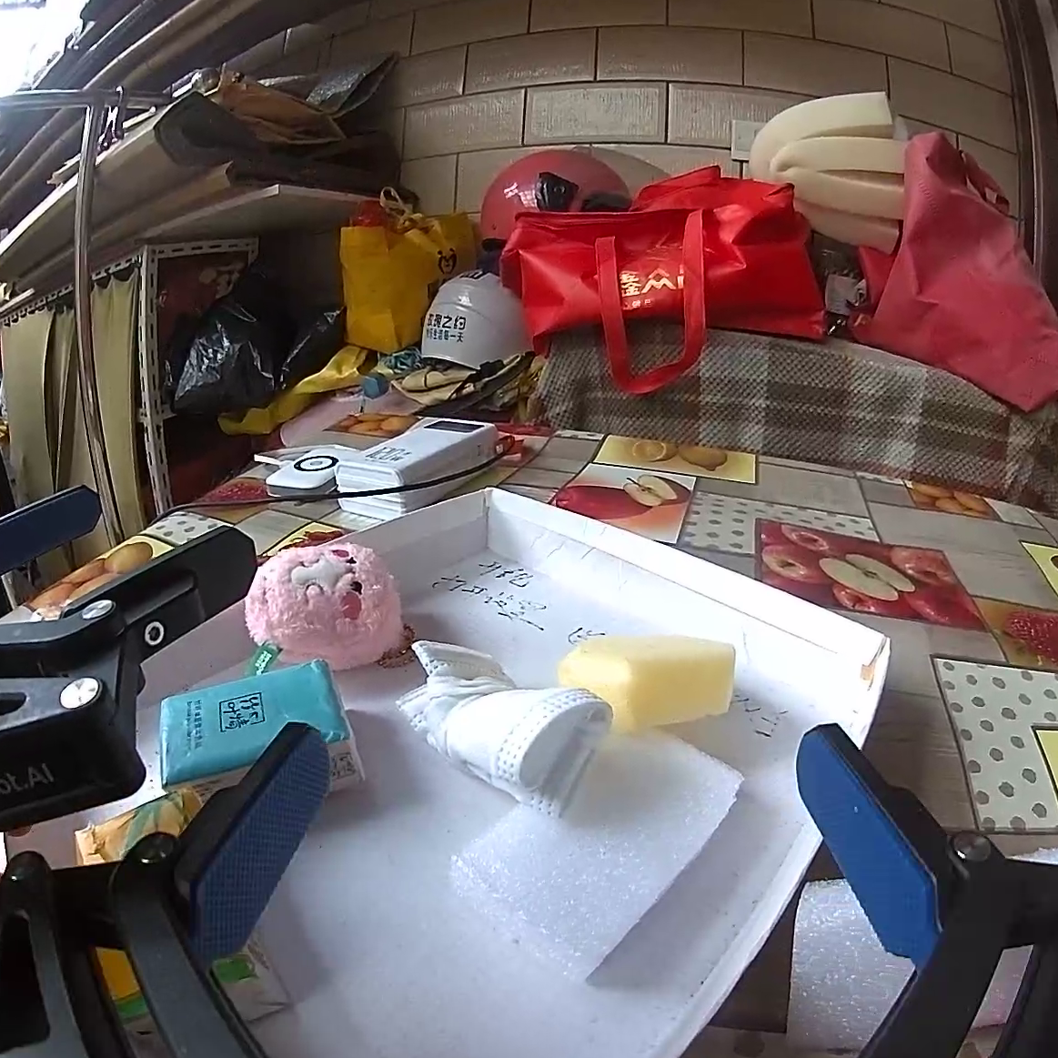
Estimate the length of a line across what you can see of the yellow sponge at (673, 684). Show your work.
Real size ≈ 6.6 cm
Endpoints: (563, 686), (734, 683)
Size in pixels = √((734 - 563)² + (686 - 683)²) = 171 px
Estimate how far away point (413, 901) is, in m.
0.148
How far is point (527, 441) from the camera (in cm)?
57.7
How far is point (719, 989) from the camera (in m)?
0.098
